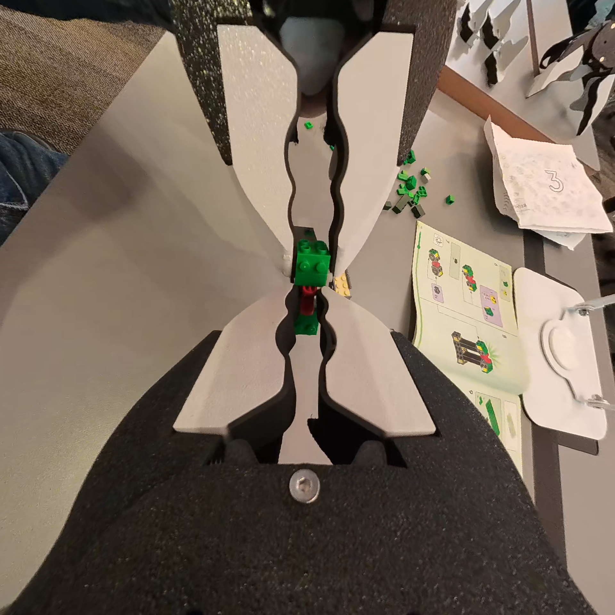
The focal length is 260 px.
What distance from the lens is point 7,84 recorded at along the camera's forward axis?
83.8cm

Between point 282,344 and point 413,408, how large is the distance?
4.8cm

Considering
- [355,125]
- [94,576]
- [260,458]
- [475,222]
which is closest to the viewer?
[94,576]

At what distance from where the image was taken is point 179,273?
232 mm

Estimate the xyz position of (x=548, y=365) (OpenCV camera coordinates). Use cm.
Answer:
(33.5, 8.1, 35.9)

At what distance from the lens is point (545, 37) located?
2.008 ft

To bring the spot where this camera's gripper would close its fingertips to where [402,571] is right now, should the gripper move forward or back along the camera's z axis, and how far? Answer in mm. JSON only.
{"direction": "back", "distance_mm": 104}

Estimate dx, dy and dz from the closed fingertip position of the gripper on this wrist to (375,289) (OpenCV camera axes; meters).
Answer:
(0.079, -0.011, 0.156)

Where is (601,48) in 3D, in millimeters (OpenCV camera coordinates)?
(510, -449, 448)

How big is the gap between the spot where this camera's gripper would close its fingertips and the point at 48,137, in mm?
1227

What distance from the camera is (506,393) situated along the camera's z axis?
0.323 meters

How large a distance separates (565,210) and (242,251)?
485 millimetres

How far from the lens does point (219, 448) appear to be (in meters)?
0.061

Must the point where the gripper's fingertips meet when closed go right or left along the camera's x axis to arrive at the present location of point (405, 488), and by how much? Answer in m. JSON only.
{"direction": "right", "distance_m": 0.019}

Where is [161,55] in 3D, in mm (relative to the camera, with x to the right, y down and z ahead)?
(-160, -276, 282)

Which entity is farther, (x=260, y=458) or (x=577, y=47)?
(x=577, y=47)

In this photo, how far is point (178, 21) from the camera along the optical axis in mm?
83

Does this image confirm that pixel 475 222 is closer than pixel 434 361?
No

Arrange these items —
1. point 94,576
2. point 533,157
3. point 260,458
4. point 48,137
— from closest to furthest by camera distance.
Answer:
point 94,576 < point 260,458 < point 533,157 < point 48,137

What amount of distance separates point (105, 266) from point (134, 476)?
218mm

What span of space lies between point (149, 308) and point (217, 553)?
0.704ft

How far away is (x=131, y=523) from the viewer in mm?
44

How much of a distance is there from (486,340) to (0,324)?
459 millimetres

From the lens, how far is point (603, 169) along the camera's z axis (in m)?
2.201

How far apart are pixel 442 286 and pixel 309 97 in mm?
280

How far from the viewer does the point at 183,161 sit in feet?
0.852

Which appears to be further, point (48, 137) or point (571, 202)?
point (48, 137)
